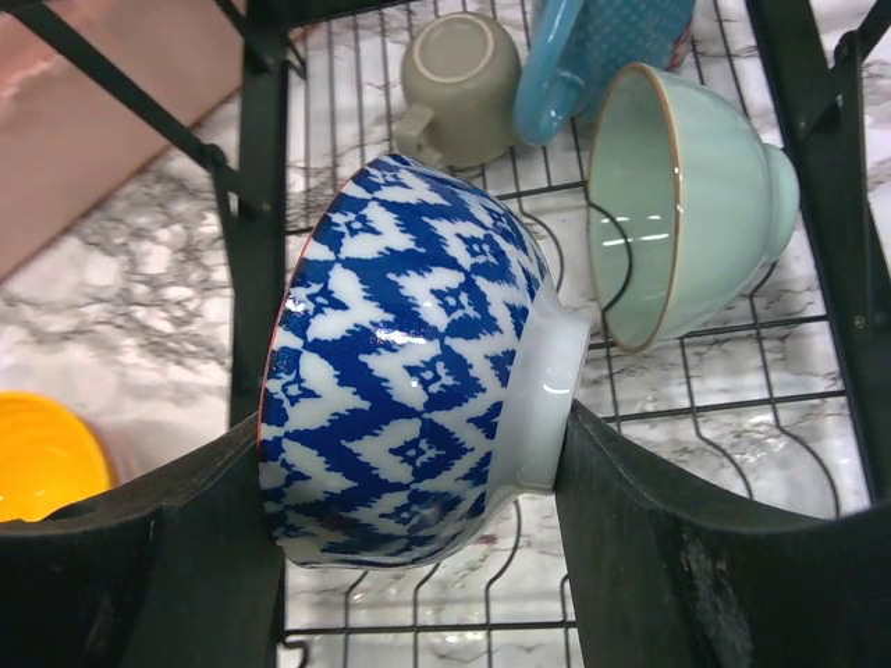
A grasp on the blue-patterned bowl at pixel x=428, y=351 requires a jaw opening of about 6.5 centimeters.
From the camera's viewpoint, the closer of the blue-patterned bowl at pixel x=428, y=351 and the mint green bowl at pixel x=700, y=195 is the blue-patterned bowl.
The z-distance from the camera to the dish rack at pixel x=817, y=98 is 23.9 centimeters.
